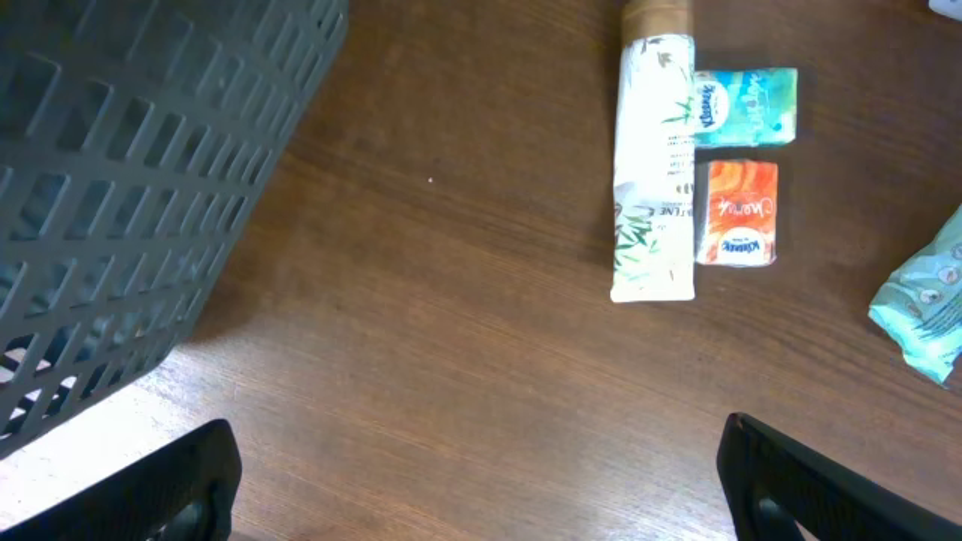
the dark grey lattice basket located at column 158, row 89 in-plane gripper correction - 13.3 centimeters left; 5.2 centimeters up
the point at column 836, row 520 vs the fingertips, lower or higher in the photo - lower
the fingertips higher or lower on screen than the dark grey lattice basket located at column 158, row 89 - lower
